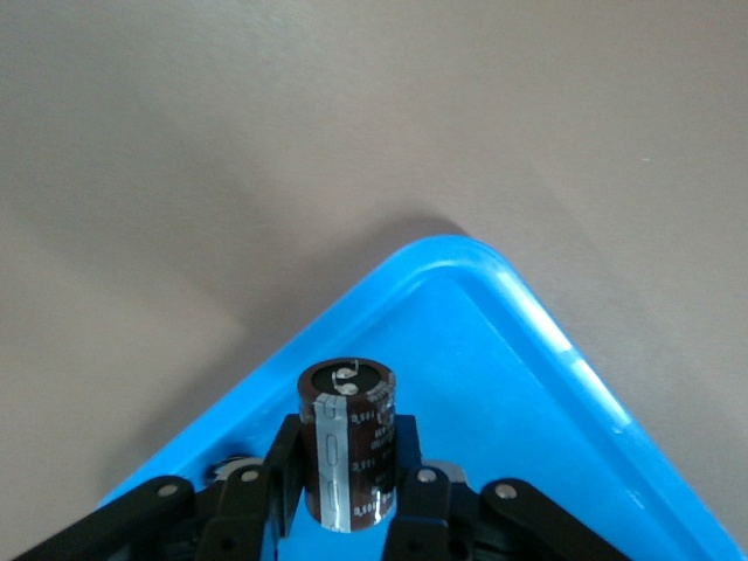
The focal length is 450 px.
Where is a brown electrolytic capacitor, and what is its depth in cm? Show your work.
Pixel: (346, 394)
Edge pixels: (346, 358), (346, 531)
Apparent size = 531 - 358 = 173 px
Physical size: about 5.2 cm
Depth = focal length * physical size / apparent size = 450 * 5.2 / 173 = 13.5 cm
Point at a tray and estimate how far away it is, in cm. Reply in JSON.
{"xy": [507, 402], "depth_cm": 24.3}
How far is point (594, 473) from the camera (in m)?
0.251
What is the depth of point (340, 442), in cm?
12.8
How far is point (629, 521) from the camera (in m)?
0.257
